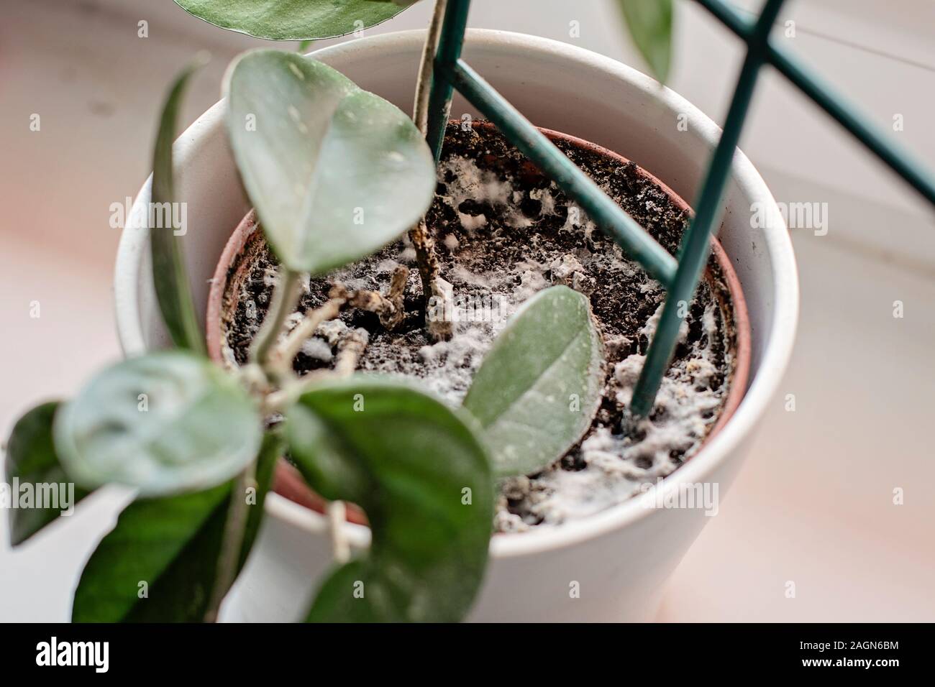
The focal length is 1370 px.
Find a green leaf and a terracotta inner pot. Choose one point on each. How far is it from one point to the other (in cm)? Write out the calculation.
Green leaf: pixel (167, 229), depth ≈ 23.9 cm
Terracotta inner pot: pixel (729, 315), depth ≈ 30.4 cm
Offset across the image ≈ 11.1 cm
Depth offset = 30.4 - 23.9 = 6.5 cm
Distance = √(offset across the image² + depth offset²) = √(11.1² + 6.5²) = 12.9 cm
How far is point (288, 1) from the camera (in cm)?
29.8
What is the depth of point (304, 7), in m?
0.299
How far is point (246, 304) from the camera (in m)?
0.313
